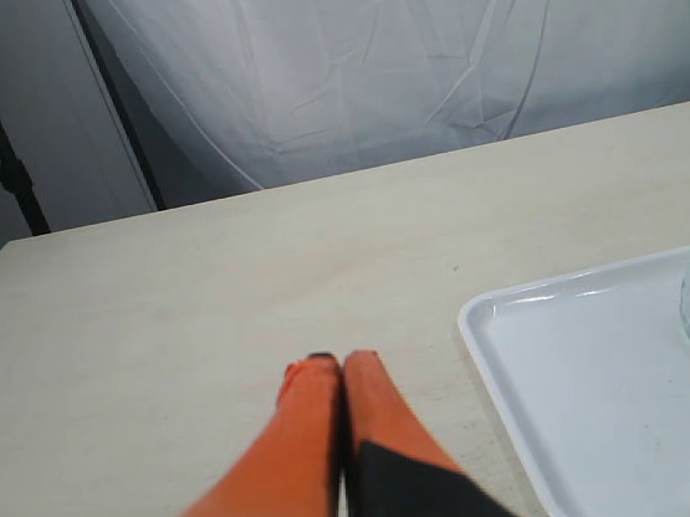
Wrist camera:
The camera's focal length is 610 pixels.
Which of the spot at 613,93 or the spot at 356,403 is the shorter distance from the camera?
The spot at 356,403
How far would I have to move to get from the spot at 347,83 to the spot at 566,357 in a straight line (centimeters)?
47 centimeters
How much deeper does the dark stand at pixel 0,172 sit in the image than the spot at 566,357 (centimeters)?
36 centimeters
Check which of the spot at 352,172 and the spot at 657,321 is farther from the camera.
The spot at 352,172
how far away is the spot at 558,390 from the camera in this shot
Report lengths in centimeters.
38 centimeters
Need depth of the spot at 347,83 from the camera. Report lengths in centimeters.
75 centimeters
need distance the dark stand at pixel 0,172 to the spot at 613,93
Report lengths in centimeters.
77 centimeters
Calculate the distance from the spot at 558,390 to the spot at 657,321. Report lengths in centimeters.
9 centimeters
